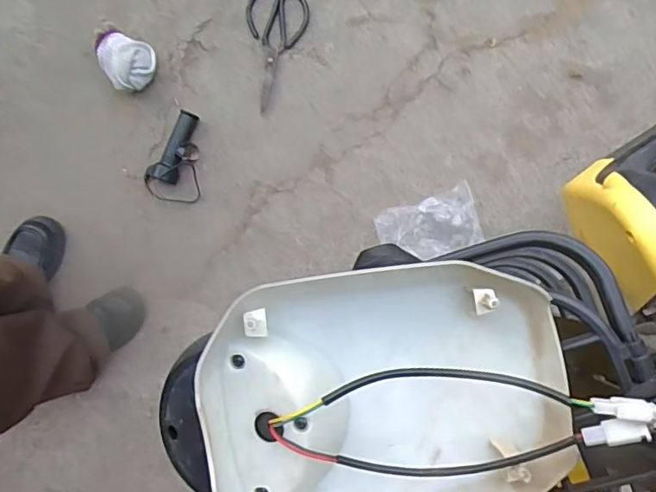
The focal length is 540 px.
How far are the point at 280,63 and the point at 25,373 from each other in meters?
0.655

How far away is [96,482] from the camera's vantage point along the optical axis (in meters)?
1.040

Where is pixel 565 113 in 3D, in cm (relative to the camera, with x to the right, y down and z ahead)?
(42.0, -23.5, 94.8)

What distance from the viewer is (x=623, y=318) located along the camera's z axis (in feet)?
1.195

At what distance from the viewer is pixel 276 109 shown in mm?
984

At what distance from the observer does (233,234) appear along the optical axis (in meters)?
1.006

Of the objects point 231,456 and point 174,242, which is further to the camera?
point 174,242

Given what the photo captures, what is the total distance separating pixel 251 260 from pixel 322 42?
1.370 feet

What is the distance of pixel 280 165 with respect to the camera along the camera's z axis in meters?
0.995

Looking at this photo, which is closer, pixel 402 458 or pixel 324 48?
pixel 402 458

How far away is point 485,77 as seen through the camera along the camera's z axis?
95.0 cm

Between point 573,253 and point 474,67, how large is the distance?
668 millimetres

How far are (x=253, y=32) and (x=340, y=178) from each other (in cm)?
30.6

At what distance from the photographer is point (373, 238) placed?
3.212ft

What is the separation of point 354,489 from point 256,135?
73.0 cm

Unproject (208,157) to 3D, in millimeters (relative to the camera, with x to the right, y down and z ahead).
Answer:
(-219, -163, 995)

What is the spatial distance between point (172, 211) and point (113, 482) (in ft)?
1.723

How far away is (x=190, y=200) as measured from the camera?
3.299 feet

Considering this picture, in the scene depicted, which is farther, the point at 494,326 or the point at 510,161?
the point at 510,161

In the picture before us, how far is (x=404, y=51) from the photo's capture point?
96.4cm

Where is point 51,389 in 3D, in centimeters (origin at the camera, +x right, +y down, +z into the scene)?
(-44.2, 22.9, 87.3)
